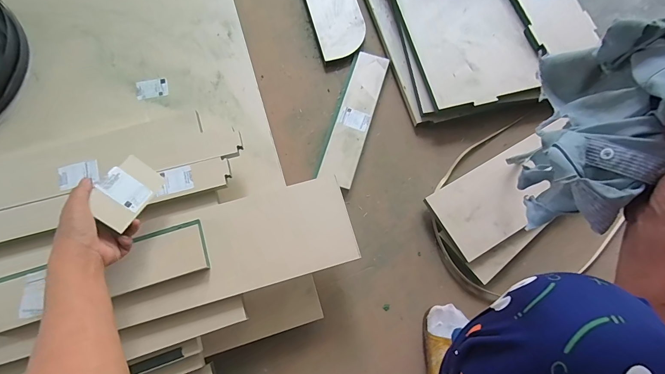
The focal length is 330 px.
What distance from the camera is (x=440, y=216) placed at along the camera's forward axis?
0.600 meters

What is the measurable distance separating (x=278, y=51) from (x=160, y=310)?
1.740 feet

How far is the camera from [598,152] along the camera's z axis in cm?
33.7

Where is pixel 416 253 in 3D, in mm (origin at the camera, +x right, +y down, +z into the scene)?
(152, 120, 609)

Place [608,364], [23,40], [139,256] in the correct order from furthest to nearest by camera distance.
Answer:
[23,40] → [139,256] → [608,364]

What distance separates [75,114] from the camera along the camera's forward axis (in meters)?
0.606

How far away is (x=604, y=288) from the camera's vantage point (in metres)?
0.226

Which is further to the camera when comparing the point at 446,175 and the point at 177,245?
the point at 446,175

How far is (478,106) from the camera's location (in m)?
0.640

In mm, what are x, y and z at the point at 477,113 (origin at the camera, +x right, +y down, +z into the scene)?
(279, -142, 646)

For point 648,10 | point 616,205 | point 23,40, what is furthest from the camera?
point 648,10

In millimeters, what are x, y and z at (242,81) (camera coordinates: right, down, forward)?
(-175, -205, 648)

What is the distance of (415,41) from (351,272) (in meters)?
0.463

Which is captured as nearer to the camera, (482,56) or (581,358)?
(581,358)

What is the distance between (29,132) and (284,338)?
1.887ft

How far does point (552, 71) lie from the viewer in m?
0.437

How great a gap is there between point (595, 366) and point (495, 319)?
0.223 feet

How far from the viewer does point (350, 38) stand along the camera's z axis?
699 mm

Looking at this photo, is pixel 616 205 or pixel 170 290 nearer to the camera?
pixel 616 205

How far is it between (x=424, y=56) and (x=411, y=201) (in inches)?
11.15

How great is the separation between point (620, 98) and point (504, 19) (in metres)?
0.415

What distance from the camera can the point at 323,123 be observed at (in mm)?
668

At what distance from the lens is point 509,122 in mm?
654
